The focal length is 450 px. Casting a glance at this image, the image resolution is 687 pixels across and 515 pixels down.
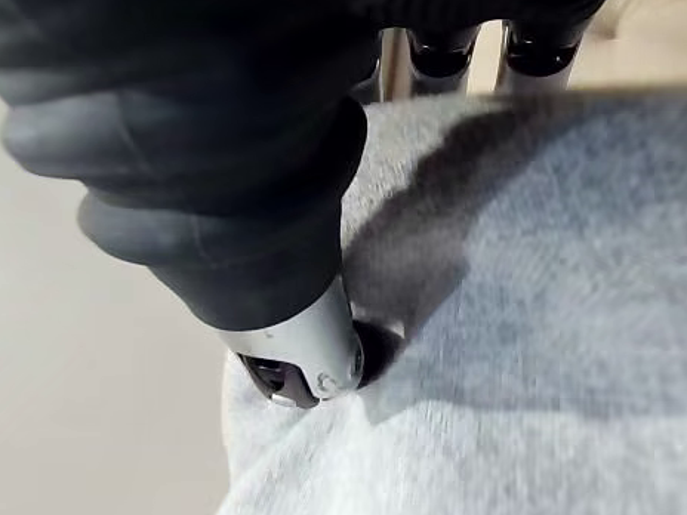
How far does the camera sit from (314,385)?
10.0 centimetres

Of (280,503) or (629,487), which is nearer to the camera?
(629,487)

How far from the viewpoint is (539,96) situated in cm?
10.2

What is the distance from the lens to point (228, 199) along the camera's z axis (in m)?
0.067

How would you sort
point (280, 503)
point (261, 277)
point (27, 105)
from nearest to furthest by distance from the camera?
1. point (27, 105)
2. point (261, 277)
3. point (280, 503)

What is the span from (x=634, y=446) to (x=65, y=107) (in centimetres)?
10.2

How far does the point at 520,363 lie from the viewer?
93 mm

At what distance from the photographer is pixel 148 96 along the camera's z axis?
54 mm

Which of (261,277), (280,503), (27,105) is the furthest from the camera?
(280,503)

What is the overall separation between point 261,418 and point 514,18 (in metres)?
0.116

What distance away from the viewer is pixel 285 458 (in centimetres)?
11.4

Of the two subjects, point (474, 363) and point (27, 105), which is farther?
point (474, 363)

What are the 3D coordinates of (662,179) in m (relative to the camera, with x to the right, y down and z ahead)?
(0.065, -0.016, 0.089)

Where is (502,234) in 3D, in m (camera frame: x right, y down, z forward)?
(0.036, -0.005, 0.099)

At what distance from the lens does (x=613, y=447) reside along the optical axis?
3.14 inches

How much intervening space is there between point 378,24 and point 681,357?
80mm

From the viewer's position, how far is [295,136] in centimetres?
6.4

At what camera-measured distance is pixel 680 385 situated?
0.255ft

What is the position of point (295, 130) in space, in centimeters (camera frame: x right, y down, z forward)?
(-0.7, -1.8, 6.4)

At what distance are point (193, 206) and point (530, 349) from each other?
72 millimetres

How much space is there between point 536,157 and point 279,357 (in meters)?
0.071

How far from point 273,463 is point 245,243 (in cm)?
7.1
